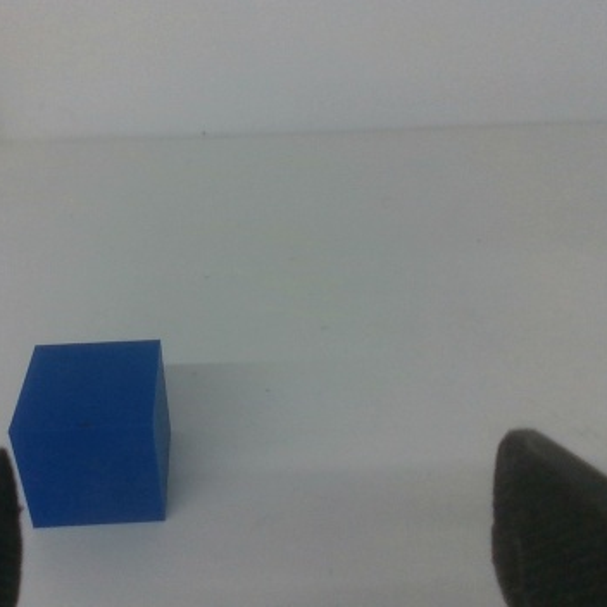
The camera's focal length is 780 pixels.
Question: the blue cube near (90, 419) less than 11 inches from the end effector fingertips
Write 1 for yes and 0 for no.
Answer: 1

